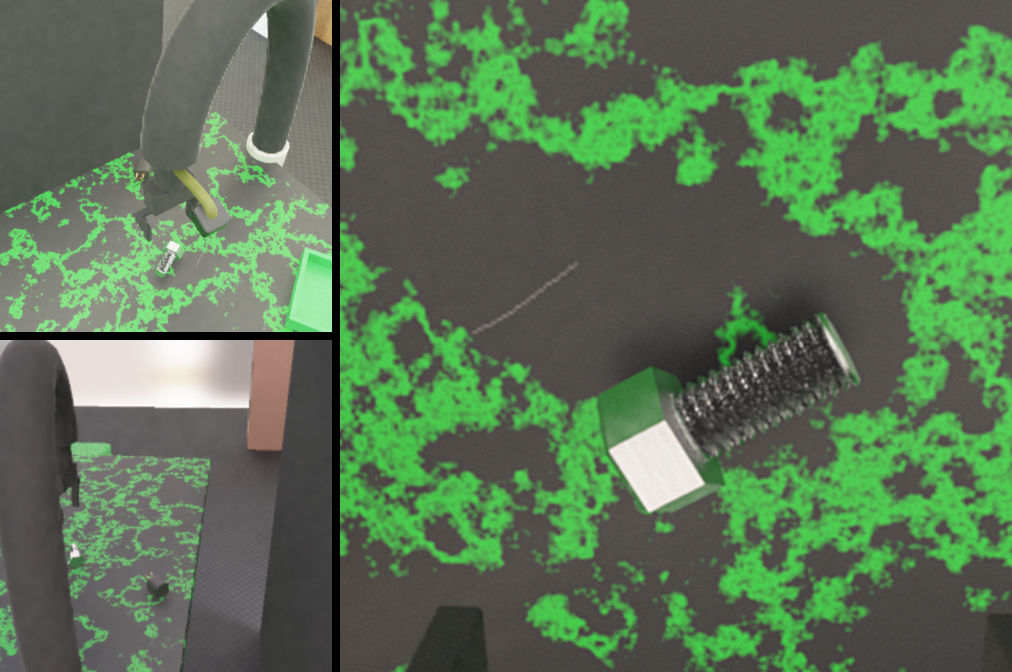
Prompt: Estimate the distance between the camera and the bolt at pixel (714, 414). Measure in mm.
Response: 224 mm

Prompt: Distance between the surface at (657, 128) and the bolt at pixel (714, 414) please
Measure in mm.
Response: 69 mm

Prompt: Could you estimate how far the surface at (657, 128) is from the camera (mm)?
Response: 230 mm

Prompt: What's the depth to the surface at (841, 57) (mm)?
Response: 222 mm

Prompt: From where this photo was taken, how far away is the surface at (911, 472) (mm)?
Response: 250 mm

